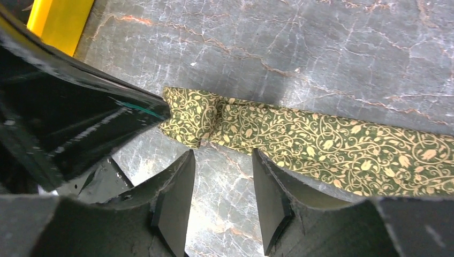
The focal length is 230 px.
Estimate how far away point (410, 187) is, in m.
0.152
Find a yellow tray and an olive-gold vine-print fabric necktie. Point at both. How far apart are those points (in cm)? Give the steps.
Yellow tray: at (57, 20), depth ≈ 28.7 cm
Olive-gold vine-print fabric necktie: at (376, 159), depth ≈ 15.7 cm
Gap across the image ≈ 35.0 cm
Depth gap = 28.7 - 15.7 = 13.0 cm
Straight-line distance = sqrt(gap across the image^2 + depth gap^2) = sqrt(35.0^2 + 13.0^2) = 37.3 cm
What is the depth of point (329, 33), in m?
0.180
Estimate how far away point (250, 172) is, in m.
0.211
